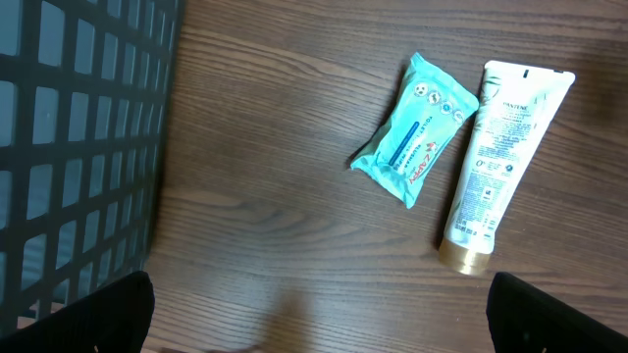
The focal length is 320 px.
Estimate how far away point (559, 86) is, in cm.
30.6
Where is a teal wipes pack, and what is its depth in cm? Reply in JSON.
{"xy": [437, 104], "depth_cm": 30.3}
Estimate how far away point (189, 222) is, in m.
0.353
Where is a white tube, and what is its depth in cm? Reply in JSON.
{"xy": [524, 89], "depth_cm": 31.7}
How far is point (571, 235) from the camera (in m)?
0.355
